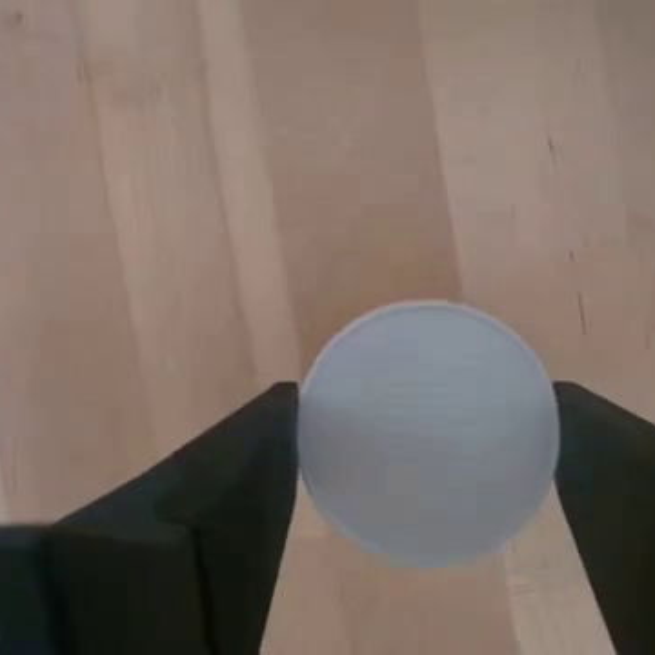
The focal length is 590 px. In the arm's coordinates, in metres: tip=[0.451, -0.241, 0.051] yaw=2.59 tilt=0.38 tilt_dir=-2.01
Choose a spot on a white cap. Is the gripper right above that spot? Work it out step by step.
White cap: at (426, 397)
Spot straight below the gripper: (418, 428)
Gap right in the picture ~ 0.000 m
Gap up in the picture ~ 0.007 m
Picture right, in the arm's axes = (cos(yaw), sin(yaw)) = (cos(2.59), sin(2.59)) = (-0.852, 0.524)
Picture up, in the arm's axes = (-sin(yaw), cos(yaw)) = (-0.524, -0.852)
Move = gap right * picture right + gap up * picture up = 0.000 * (-0.852, 0.524) + 0.007 * (-0.524, -0.852) = (-0.004, -0.006) m
Goal = tip + move = (0.451, -0.241) + (-0.004, -0.006) = (0.447, -0.247) m
Length of the move = sqrt((-0.004)**2 + (-0.006)**2) = 0.007 m
Lined up (within 0.02 m)? 0.007 < 0.02, so yes
